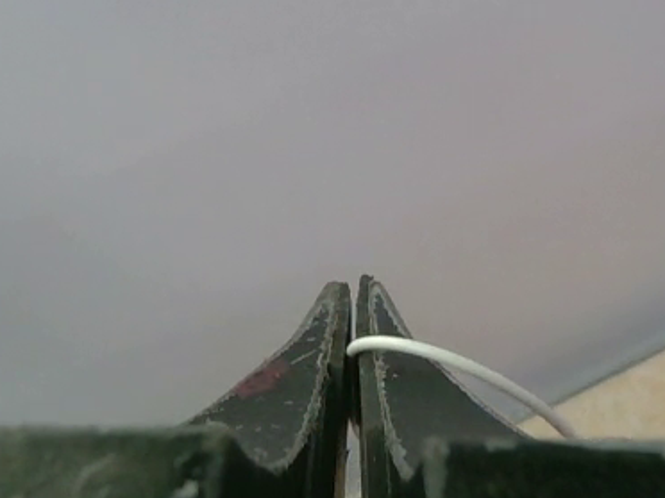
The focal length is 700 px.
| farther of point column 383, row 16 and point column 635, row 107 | Point column 635, row 107. |
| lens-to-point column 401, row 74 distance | 62 centimetres. |
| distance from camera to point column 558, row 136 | 68 centimetres. |
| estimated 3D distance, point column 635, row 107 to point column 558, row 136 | 9 centimetres. |
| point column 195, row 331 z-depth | 71 centimetres. |
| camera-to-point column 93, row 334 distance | 69 centimetres. |
